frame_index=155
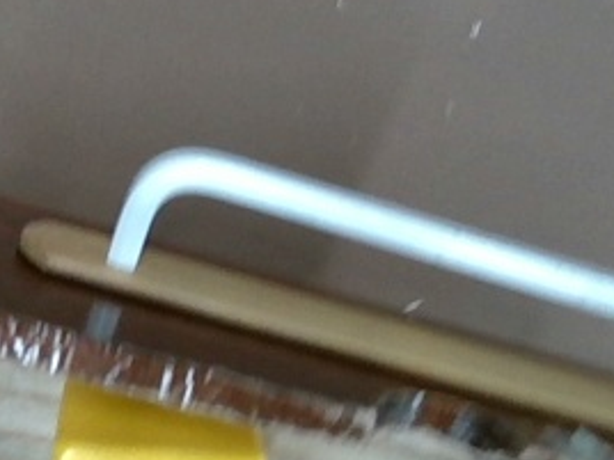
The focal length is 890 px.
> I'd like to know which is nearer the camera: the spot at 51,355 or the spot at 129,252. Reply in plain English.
The spot at 51,355 sits closer.
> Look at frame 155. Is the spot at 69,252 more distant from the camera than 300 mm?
No.
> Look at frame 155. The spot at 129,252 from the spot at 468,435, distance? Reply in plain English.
Roughly 88 mm.
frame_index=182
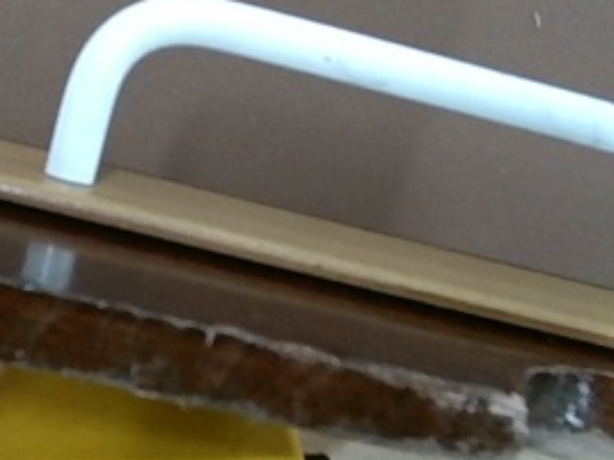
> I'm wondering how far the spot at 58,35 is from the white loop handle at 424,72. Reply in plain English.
That's roughly 161 mm.
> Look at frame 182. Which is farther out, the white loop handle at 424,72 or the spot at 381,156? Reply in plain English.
The spot at 381,156 is farther.
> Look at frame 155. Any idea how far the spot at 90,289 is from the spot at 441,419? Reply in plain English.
It's about 85 mm.
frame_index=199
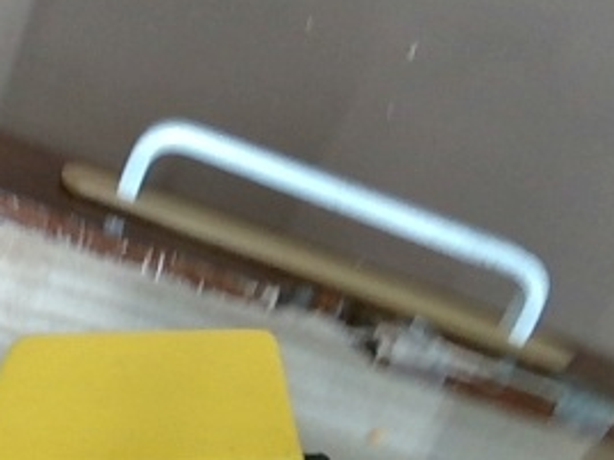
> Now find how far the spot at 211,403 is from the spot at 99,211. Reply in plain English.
They're about 169 mm apart.
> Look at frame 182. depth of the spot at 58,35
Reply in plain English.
Approximately 256 mm.
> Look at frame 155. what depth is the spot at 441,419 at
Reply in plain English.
Looks like 208 mm.
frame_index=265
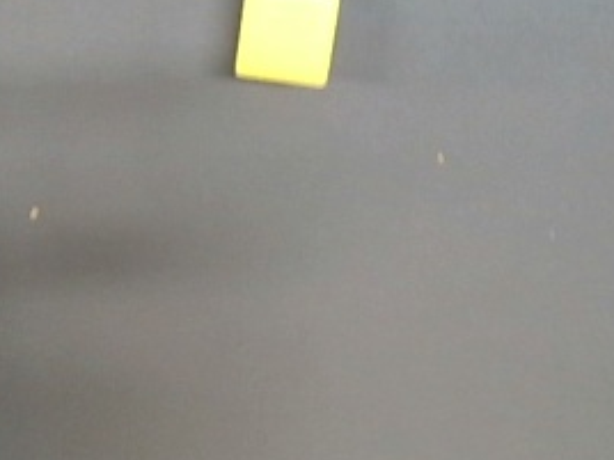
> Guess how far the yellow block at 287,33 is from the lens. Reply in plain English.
The camera is 467 mm from the yellow block at 287,33.
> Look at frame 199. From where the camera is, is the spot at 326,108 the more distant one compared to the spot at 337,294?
Yes.
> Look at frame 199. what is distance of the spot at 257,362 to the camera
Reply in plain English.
The camera is 162 mm from the spot at 257,362.
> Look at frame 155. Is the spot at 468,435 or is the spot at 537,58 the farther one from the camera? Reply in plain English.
The spot at 537,58 is further.
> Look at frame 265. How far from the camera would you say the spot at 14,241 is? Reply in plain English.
538 mm or so.
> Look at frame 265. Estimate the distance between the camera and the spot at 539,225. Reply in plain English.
It's about 548 mm away.
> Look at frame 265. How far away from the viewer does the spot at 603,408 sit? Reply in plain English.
Depth: 583 mm.
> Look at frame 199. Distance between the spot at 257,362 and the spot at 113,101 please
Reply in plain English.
It's about 315 mm.
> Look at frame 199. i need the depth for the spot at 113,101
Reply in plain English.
Roughly 450 mm.
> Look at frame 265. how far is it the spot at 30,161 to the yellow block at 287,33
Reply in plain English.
Looks like 179 mm.
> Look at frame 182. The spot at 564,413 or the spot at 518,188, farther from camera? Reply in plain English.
The farther one is the spot at 518,188.
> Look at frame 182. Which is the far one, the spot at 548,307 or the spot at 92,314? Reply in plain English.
The spot at 548,307 is the more distant one.
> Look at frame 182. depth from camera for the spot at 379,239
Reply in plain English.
I'd say 149 mm.
